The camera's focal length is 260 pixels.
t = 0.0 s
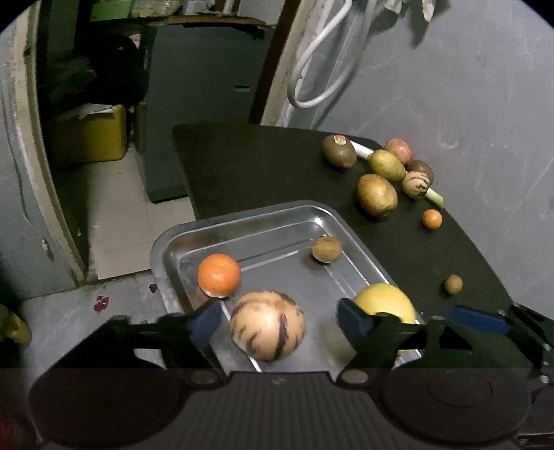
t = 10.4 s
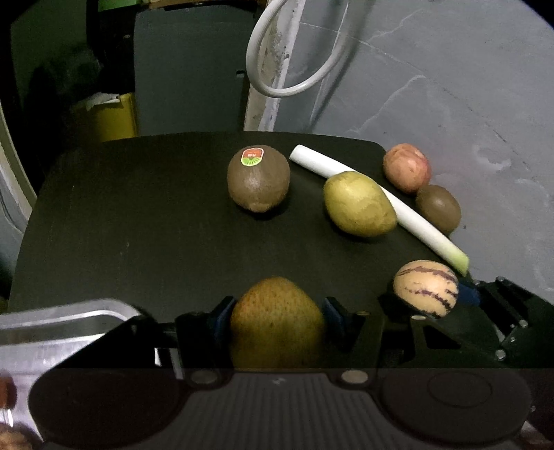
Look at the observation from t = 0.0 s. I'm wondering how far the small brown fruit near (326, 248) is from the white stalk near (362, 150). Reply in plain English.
About 29.7 centimetres apart.
